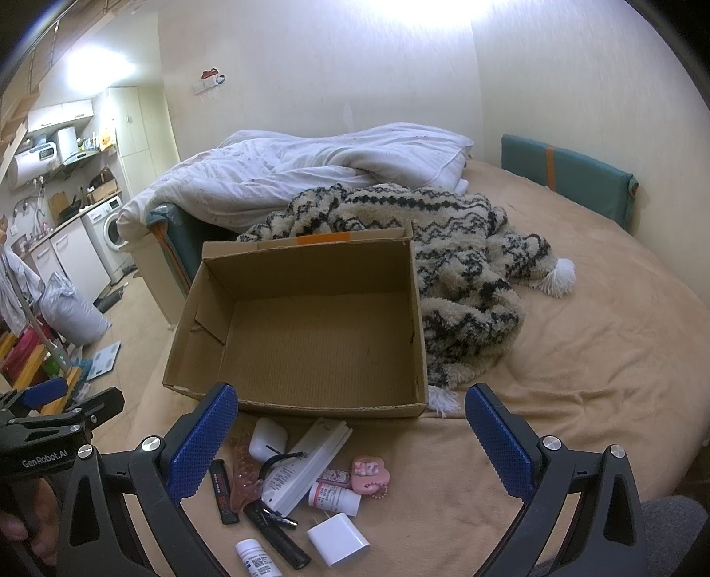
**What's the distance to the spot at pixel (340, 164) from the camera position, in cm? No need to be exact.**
71 centimetres.

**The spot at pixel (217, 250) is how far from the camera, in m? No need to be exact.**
0.38 metres.

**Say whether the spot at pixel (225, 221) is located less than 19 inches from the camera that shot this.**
No.

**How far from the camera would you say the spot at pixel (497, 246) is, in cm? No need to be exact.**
44 centimetres.

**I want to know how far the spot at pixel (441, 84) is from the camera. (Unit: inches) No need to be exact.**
50 inches.

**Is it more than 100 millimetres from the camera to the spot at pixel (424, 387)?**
Yes.

